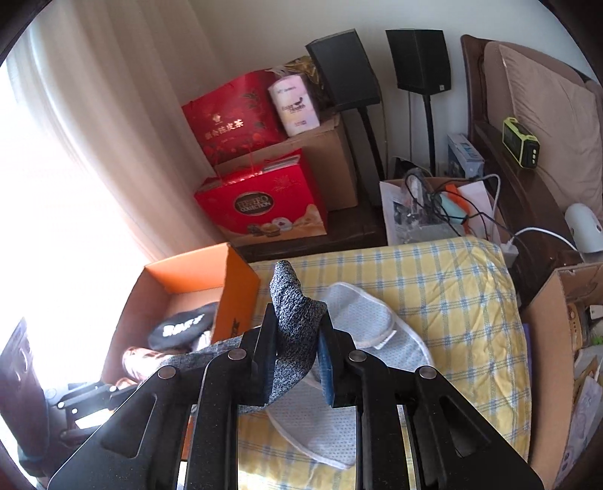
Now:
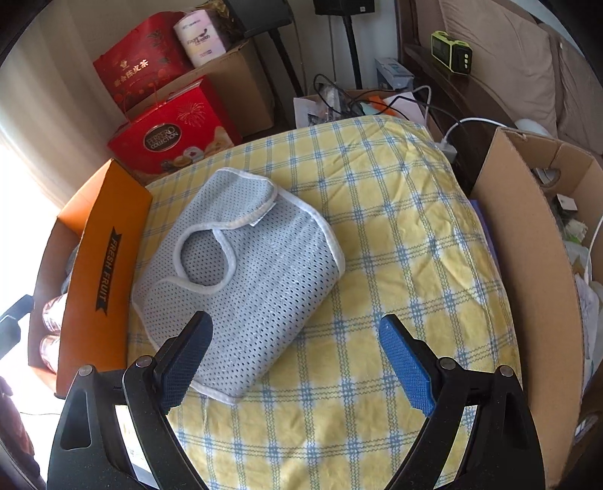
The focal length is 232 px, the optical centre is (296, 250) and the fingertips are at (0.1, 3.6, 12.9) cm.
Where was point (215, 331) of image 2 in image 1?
[336, 420]
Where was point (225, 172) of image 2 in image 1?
[347, 289]
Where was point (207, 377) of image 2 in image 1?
[328, 451]
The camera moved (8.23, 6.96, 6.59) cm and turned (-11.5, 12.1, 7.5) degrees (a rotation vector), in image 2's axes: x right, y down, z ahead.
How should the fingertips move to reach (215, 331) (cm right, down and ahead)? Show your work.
In image 1: (336, 420)
Lens distortion: too large to triangulate
Depth by eye ≈ 16.6 cm
Right of the camera ≈ -6.4 cm
Down from the camera ≈ 6.4 cm
Offset = (right, down, depth) - fingertips = (-6.4, 6.4, 16.6) - (0.1, 3.6, 12.9) = (-6.5, 2.8, 3.7) cm
Would closing now pinch that exact spot? no
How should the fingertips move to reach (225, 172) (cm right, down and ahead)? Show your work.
In image 1: (347, 289)
Lens distortion: too large to triangulate
Depth by eye ≈ 23.1 cm
Right of the camera ≈ -7.5 cm
Down from the camera ≈ -8.3 cm
Offset = (right, down, depth) - fingertips = (-7.5, -8.3, 23.1) - (0.1, 3.6, 12.9) = (-7.6, -11.9, 10.2) cm
Would closing now pinch that exact spot? no
